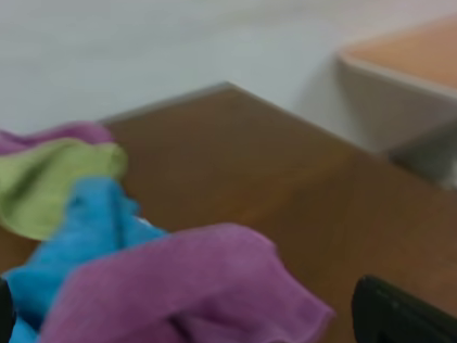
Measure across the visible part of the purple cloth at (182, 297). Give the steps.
Physical size: about 23.0 cm
Edges: (56, 297), (316, 297)
Size in pixels = 316 - 56 = 260 px
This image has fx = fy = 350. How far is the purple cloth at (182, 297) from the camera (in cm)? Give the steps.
Depth = focal length * physical size / size in pixels = 350 * 23.0 / 260 = 31.0 cm
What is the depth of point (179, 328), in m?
0.284
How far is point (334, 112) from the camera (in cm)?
99.2
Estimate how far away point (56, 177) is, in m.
0.421
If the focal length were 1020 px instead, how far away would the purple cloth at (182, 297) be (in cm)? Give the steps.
Depth = focal length * physical size / size in pixels = 1020 * 23.0 / 260 = 90.2 cm
